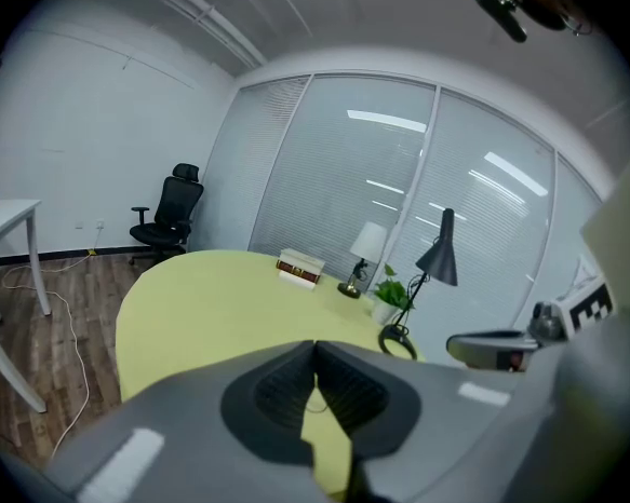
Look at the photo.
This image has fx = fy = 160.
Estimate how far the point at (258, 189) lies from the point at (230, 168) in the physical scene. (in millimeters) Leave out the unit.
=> 535
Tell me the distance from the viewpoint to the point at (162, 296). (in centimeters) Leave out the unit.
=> 30.9
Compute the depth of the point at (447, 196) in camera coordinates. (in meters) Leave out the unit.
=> 0.837
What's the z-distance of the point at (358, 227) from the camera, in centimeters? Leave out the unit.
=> 105.6
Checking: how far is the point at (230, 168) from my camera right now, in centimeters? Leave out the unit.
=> 151.5
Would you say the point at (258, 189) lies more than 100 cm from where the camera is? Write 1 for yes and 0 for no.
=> 1
